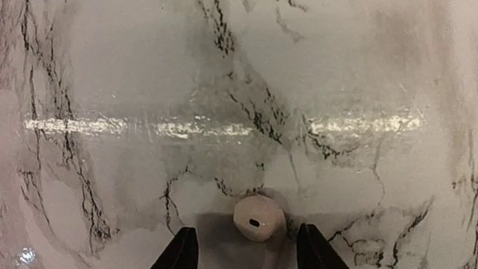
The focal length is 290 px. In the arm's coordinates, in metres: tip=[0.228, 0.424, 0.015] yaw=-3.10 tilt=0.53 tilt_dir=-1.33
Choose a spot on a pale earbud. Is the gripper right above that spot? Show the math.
Pale earbud: pixel (259, 218)
Spot straight below the gripper: (249, 240)
Error right in the picture ≈ 0.003 m
Error up in the picture ≈ 0.010 m
Picture right, in the arm's axes = (cos(yaw), sin(yaw)) = (cos(-3.10), sin(-3.10)) = (-0.999, -0.042)
Picture up, in the arm's axes = (-sin(yaw), cos(yaw)) = (0.042, -0.999)
Move = error right × picture right + error up × picture up = 0.003 × (-0.999, -0.042) + 0.010 × (0.042, -0.999) = (-0.003, -0.010) m
Target = tip + move = (0.228, 0.424) + (-0.003, -0.010) = (0.225, 0.414) m
Length of the move = √((-0.003)² + (-0.010)²) = 0.010 m
Lined up (within 0.02 m)? 0.010 < 0.02, so yes
